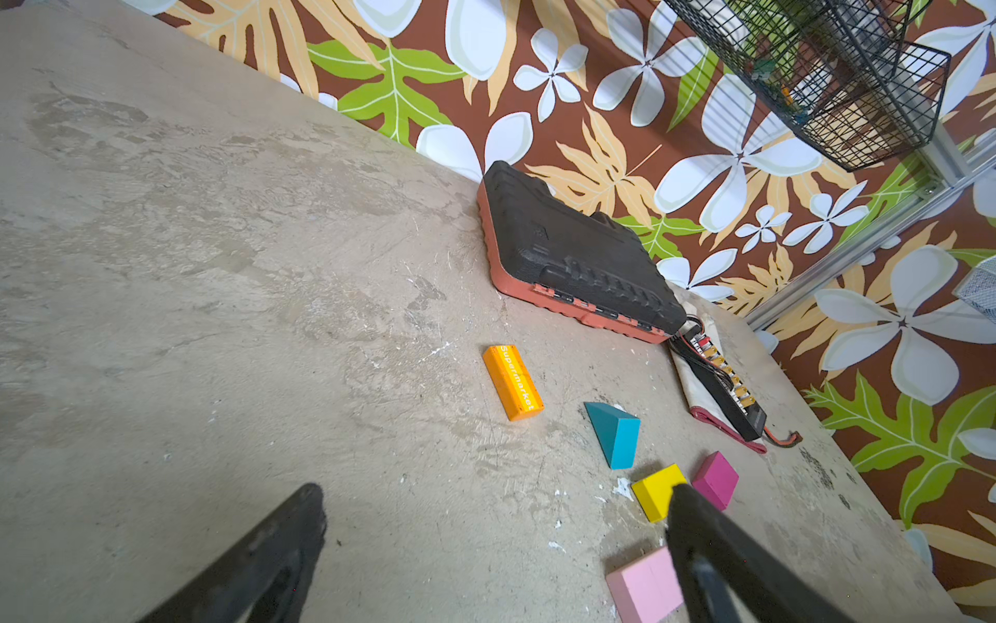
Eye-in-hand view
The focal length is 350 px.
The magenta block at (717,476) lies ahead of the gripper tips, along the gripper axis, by 17 centimetres.
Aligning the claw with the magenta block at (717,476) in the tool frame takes 22 centimetres to the right and 20 centimetres down.
